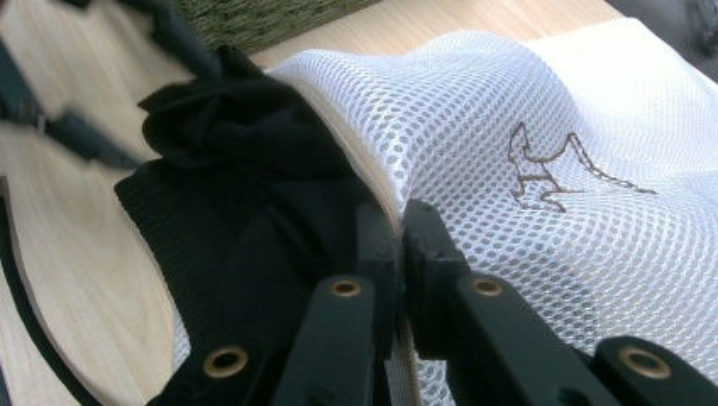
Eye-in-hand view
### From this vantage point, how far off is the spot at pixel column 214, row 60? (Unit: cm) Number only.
21

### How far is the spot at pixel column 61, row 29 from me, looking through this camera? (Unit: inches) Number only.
11

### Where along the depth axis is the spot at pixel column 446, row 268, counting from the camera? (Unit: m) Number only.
0.08

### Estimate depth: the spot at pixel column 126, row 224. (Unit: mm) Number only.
228

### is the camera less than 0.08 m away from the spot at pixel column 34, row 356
No.

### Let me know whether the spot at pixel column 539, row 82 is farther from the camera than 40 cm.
No.

